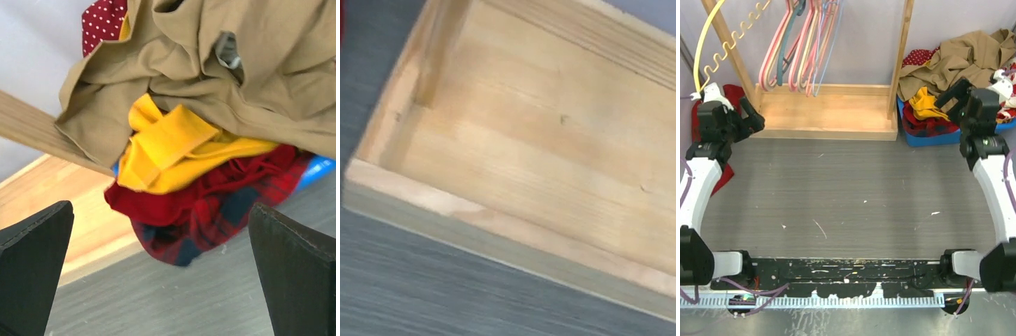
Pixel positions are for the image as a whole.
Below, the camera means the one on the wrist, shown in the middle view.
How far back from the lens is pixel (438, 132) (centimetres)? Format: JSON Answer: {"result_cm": 36.0}
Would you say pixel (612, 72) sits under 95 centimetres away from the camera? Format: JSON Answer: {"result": true}
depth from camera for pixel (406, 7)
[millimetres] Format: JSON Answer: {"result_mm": 380}
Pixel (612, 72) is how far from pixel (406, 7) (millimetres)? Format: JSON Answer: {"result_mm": 163}
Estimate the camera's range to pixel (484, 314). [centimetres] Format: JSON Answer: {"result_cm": 35.0}
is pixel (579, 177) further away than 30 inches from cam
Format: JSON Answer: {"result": false}
